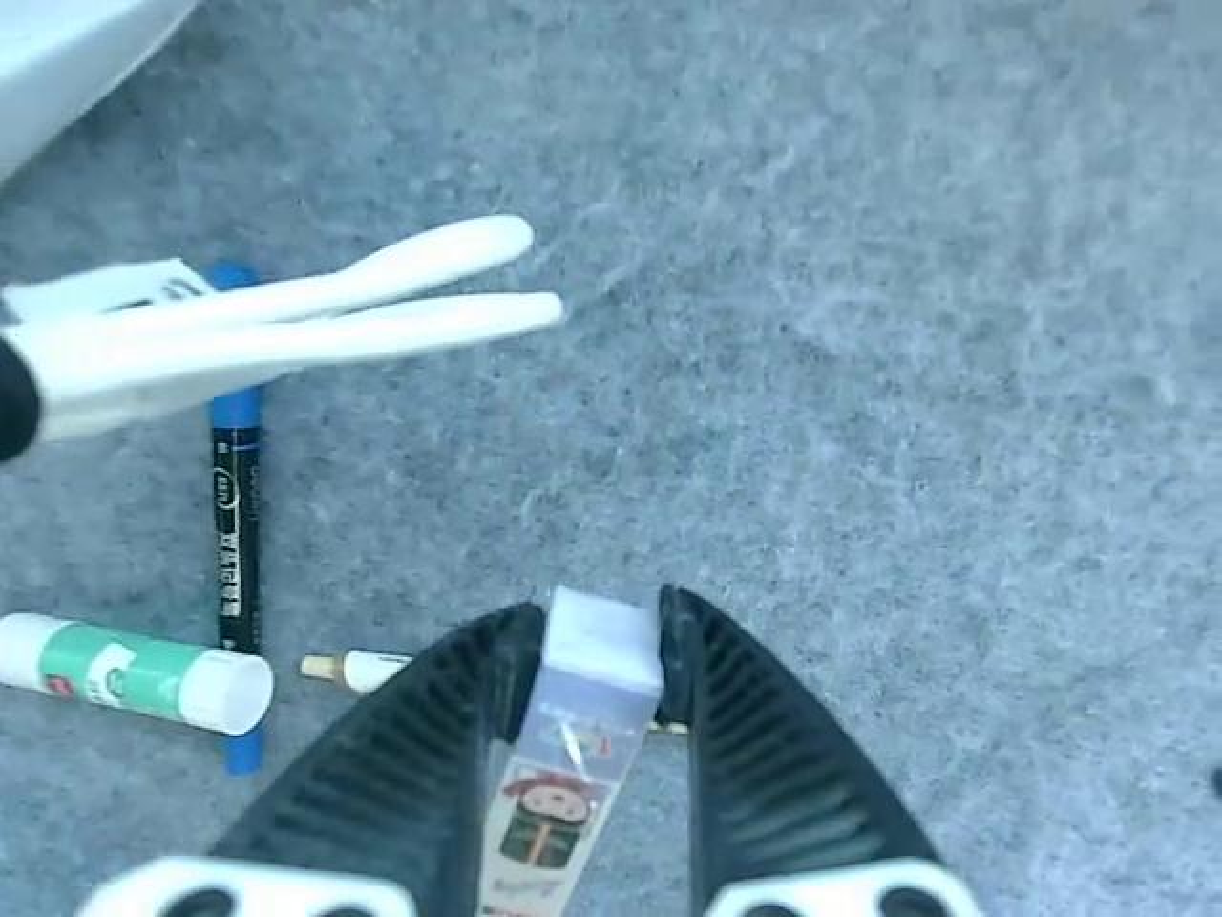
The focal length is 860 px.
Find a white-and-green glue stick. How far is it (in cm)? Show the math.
Location: (197, 686)
Edges: (126, 710), (140, 637)
Apparent size = sqrt((140 - 126)^2 + (710 - 637)^2) = 74 px
True size: about 1.9 cm
Depth = focal length * true size / apparent size = 860 * 1.9 / 74 = 22.1 cm
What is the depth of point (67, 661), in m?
0.227
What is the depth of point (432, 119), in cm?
21.0
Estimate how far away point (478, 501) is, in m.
0.226
